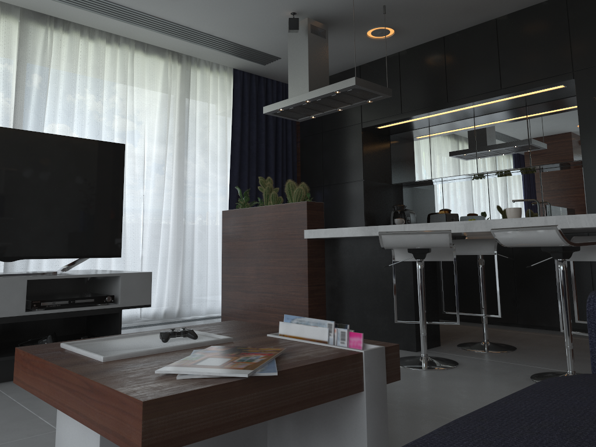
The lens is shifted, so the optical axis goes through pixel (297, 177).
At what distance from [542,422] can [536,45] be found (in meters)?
3.82

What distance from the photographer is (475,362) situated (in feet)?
9.20

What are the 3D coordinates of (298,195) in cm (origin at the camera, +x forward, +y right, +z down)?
(376, 1, 13)

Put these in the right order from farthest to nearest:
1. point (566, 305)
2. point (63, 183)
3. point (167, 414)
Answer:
point (63, 183), point (566, 305), point (167, 414)

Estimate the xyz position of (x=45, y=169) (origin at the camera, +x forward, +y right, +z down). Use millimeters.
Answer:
(2872, -1413, -44)

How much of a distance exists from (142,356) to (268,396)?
0.41 meters

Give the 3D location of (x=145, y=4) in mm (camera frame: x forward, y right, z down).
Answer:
(4046, -1198, -1363)

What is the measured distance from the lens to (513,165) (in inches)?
182

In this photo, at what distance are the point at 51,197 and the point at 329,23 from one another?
2684mm

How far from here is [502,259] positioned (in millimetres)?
4137

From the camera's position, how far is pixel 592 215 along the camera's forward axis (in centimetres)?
228

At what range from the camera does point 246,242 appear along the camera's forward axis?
4111 millimetres

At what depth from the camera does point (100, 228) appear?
305 centimetres

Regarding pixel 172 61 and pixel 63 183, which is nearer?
pixel 63 183

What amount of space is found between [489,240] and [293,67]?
2183 mm

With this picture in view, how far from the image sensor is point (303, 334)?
1592mm

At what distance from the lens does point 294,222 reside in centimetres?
373

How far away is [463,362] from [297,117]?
101 inches

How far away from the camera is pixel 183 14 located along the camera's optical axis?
4221 mm

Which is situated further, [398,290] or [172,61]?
[172,61]

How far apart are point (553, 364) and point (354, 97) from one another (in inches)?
89.6

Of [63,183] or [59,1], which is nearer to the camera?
[63,183]

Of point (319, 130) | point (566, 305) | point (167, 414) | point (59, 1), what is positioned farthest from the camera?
point (319, 130)
